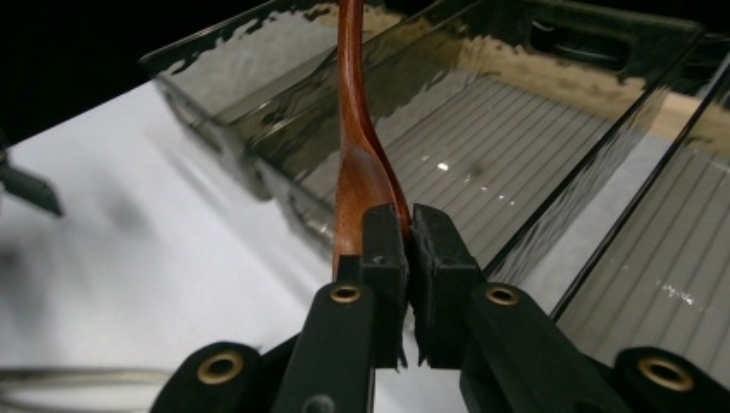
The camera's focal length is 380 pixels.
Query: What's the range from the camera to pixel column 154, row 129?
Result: approximately 389 millimeters
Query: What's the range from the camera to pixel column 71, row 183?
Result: approximately 350 millimeters
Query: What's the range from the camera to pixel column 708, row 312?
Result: approximately 195 millimeters
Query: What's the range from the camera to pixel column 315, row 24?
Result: approximately 420 millimeters
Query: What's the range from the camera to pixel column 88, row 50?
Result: approximately 530 millimeters
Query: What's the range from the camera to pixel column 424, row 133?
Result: approximately 322 millimeters
